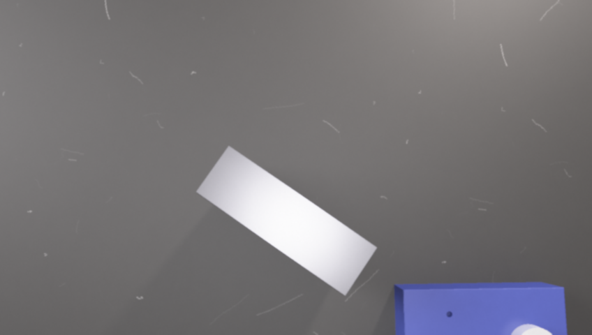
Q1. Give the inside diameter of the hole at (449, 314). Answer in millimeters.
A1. 5mm

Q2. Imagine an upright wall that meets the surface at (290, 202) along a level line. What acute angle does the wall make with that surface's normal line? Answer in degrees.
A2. 0 degrees

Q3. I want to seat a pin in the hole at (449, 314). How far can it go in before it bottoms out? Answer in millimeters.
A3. 6mm

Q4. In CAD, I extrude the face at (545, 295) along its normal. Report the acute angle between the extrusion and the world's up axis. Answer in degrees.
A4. 0 degrees

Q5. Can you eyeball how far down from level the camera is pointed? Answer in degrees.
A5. 84 degrees

